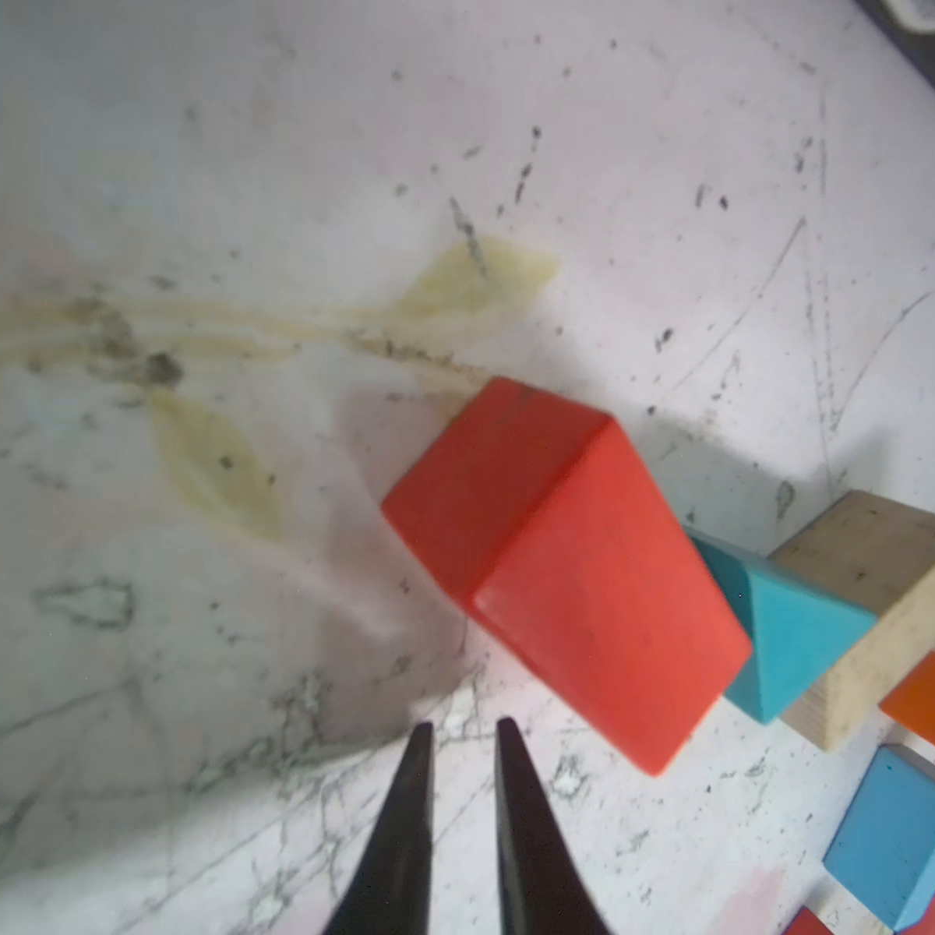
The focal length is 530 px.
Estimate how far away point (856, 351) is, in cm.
13.7
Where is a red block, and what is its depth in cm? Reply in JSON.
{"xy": [536, 520], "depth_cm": 6.3}
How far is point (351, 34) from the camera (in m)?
0.066
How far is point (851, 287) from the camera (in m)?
0.129
